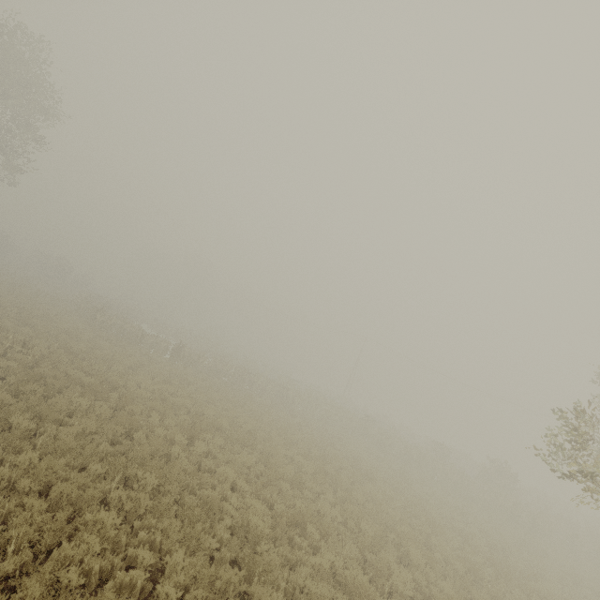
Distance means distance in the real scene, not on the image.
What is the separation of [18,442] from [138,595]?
4842 millimetres

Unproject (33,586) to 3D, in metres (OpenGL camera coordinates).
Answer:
(-3.87, -4.15, -4.35)

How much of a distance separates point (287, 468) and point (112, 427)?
662 cm

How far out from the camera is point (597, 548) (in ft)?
66.2

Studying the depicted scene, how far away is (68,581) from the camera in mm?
4922

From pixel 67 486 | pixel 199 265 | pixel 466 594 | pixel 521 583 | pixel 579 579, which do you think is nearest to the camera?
pixel 67 486

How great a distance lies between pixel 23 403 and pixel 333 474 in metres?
12.9

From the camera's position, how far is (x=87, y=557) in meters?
5.18

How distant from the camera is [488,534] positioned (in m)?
16.2

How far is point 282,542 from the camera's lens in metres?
8.04

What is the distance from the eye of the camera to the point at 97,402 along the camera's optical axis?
36.5 ft

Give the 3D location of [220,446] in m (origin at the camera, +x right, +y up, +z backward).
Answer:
(-3.34, -6.18, -12.63)

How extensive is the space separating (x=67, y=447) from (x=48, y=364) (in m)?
6.58

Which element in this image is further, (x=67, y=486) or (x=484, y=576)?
(x=484, y=576)

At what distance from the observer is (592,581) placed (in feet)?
48.5

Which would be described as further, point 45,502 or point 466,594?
point 466,594

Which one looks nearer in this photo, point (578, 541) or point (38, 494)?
point (38, 494)

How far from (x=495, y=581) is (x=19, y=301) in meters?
30.8

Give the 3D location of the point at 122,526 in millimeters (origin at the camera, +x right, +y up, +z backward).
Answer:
(-3794, -4835, -6406)

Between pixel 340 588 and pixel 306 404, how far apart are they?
22.5 metres

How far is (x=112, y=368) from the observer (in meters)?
15.9

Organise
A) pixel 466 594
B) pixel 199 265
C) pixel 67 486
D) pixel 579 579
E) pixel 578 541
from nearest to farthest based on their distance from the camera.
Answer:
pixel 67 486 < pixel 466 594 < pixel 579 579 < pixel 578 541 < pixel 199 265
